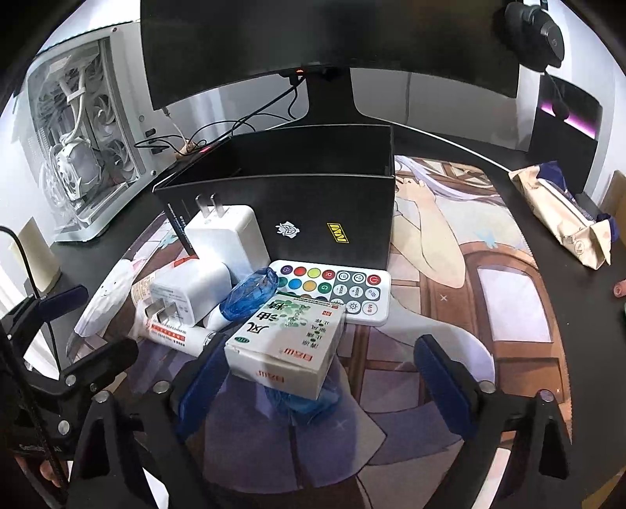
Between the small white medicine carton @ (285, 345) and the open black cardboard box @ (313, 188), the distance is 81 mm.
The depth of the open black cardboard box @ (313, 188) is 123 mm.
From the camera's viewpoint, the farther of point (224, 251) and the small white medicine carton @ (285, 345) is point (224, 251).
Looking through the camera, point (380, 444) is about 91 mm away.
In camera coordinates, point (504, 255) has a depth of 162 mm.
